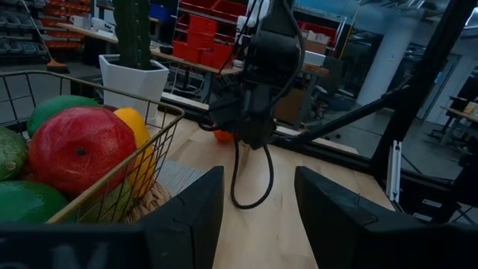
Operator: Moving sideways, through which edge could the green fruit at [52, 107] leave the frame only after the longer trip: left or right?
Robot: Right
Operator: Reading this image like a line of Arabic text, which would you reach first, the produce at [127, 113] or the green fruit at [52, 107]?
Robot: The produce
